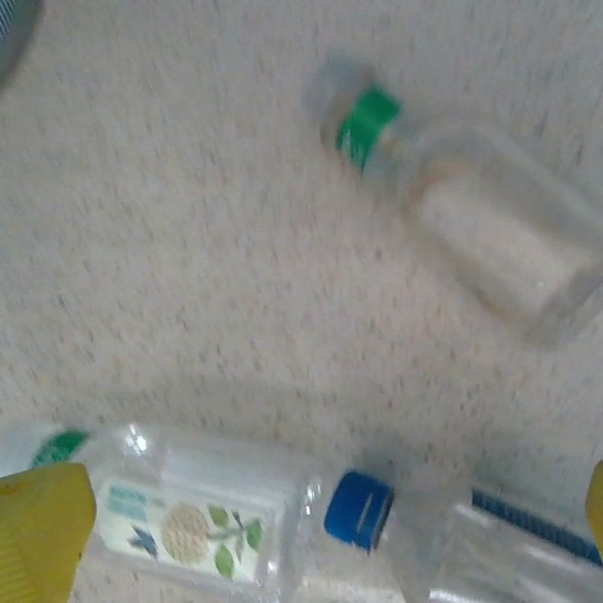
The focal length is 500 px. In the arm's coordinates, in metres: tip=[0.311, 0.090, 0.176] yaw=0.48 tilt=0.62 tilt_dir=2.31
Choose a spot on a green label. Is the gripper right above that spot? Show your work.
Green label: pixel (376, 107)
Spot straight below the gripper: (397, 413)
Offset right in the picture: about -0.002 m
Offset up in the picture: about 0.135 m
Picture right, in the arm's axes = (cos(yaw), sin(yaw)) = (cos(0.48), sin(0.48)) = (0.887, 0.462)
Picture up, in the arm's axes = (-sin(yaw), cos(yaw)) = (-0.462, 0.887)
Move = offset right * picture right + offset up * picture up = -0.002 * (0.887, 0.462) + 0.135 * (-0.462, 0.887) = (-0.064, 0.119) m
Target = tip + move = (0.311, 0.090) + (-0.064, 0.119) = (0.247, 0.209) m
Length of the move = sqrt((-0.064)^2 + 0.119^2) = 0.135 m
Lined up (within 0.02 m)? 0.135 >= 0.02, so no
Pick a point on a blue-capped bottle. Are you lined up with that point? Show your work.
Blue-capped bottle: pixel (466, 544)
Spot straight below the gripper: (397, 413)
Offset right in the picture: about 0.031 m
Offset up in the picture: about -0.061 m
Picture right, in the arm's axes = (cos(yaw), sin(yaw)) = (cos(0.48), sin(0.48)) = (0.887, 0.462)
Picture up, in the arm's axes = (-sin(yaw), cos(yaw)) = (-0.462, 0.887)
Move = offset right * picture right + offset up * picture up = 0.031 * (0.887, 0.462) + (-0.061) * (-0.462, 0.887) = (0.056, -0.040) m
Target = tip + move = (0.311, 0.090) + (0.056, -0.040) = (0.367, 0.050) m
Length of the move = sqrt(0.056^2 + (-0.040)^2) = 0.069 m
Lined up (within 0.02 m)? 0.069 >= 0.02, so no
